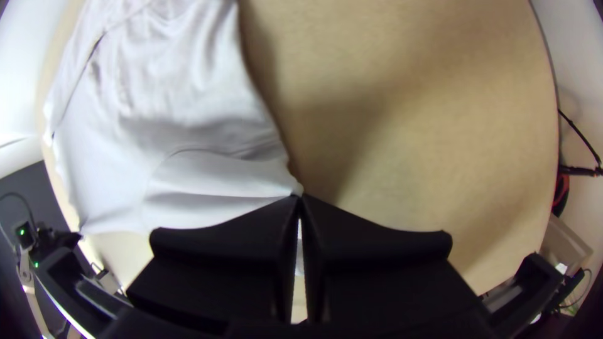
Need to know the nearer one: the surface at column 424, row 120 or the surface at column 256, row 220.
the surface at column 256, row 220
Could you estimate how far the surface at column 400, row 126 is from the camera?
14.0 centimeters
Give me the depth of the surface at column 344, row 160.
15.3 centimeters
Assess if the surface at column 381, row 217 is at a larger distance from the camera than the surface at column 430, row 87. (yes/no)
yes
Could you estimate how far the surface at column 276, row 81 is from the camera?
14.8 centimeters
